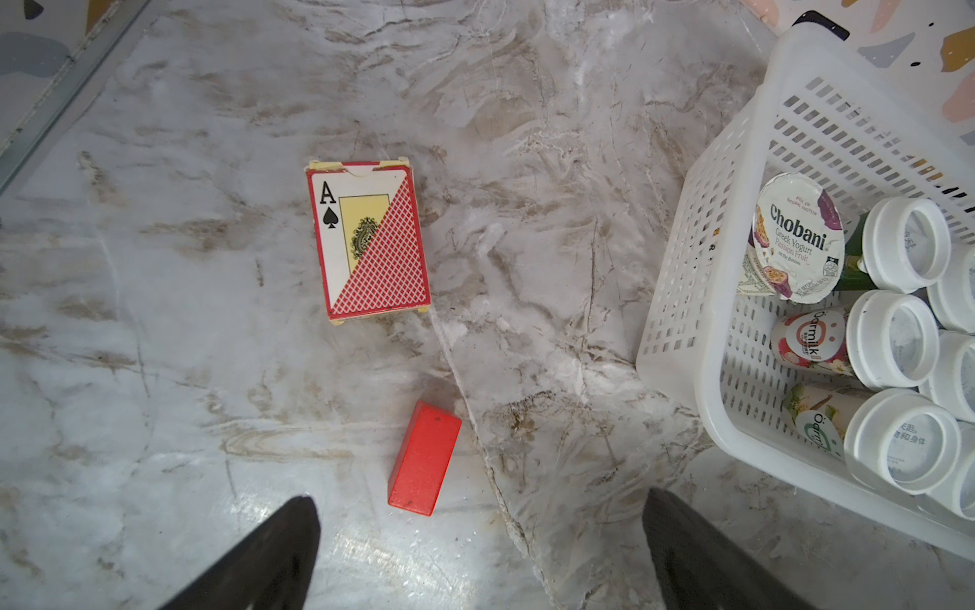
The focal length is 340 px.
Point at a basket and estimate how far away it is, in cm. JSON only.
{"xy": [827, 123], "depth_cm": 23.6}
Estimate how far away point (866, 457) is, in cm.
23.7
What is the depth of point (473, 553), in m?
0.238
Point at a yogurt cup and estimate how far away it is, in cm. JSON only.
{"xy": [871, 341], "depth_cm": 24.0}
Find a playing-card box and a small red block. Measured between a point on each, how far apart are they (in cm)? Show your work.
Playing-card box: at (363, 195), depth ≈ 21.9 cm
Small red block: at (424, 452), depth ≈ 20.7 cm
Difference in the image plane ≈ 15.5 cm
Depth difference = 21.9 − 20.7 = 1.2 cm
Distance = √(difference in the image plane² + depth difference²) = √(15.5² + 1.2²) = 15.5 cm
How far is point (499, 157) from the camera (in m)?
0.267
